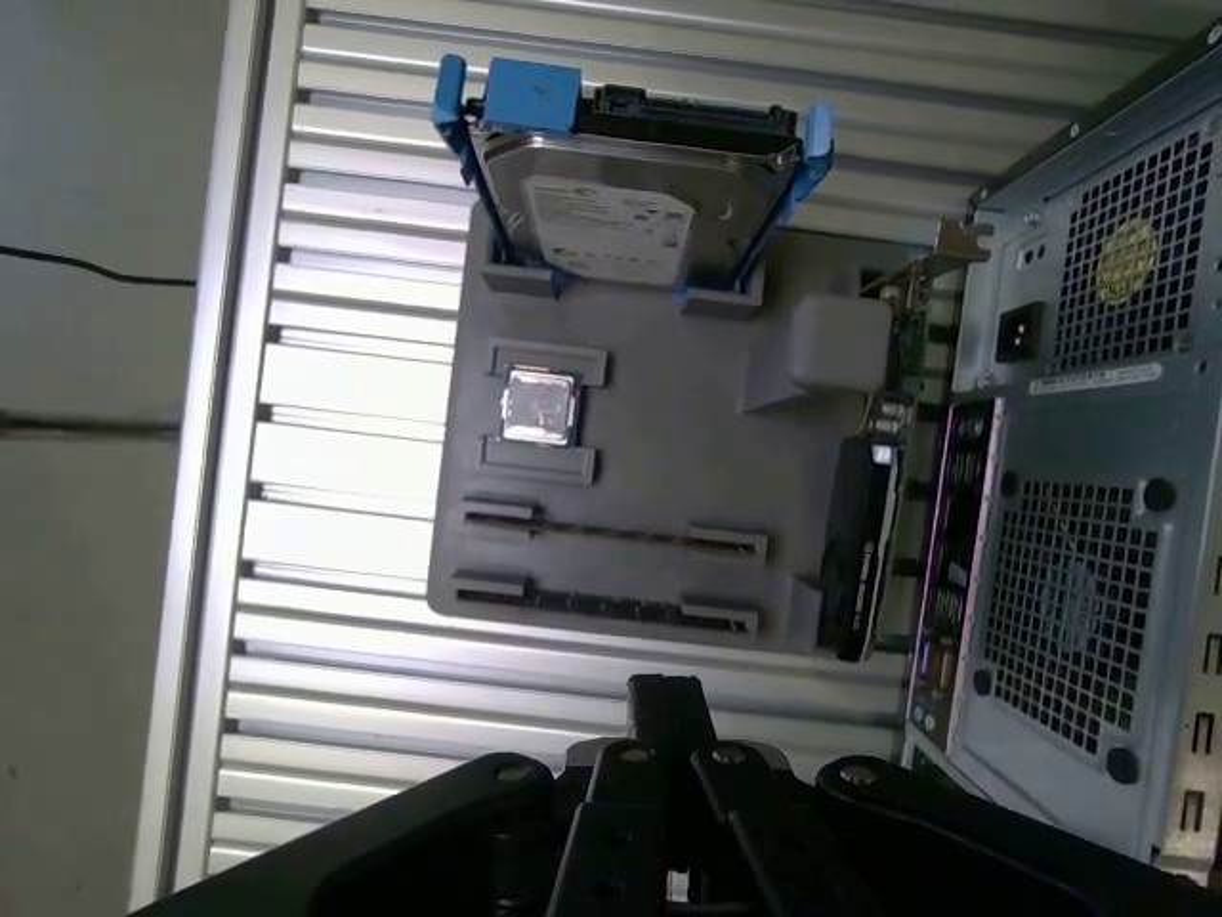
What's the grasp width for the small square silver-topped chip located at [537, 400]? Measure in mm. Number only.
35
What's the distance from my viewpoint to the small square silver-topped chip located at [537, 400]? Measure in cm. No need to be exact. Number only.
35
